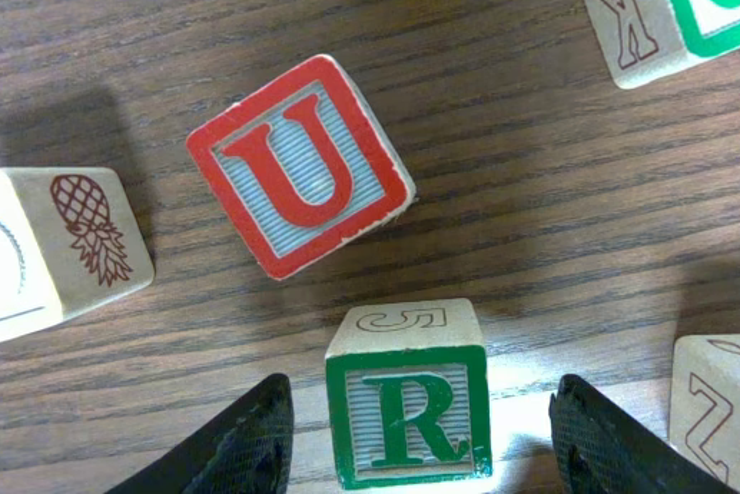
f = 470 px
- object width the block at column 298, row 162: 0.030 meters.
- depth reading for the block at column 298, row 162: 0.079 meters.
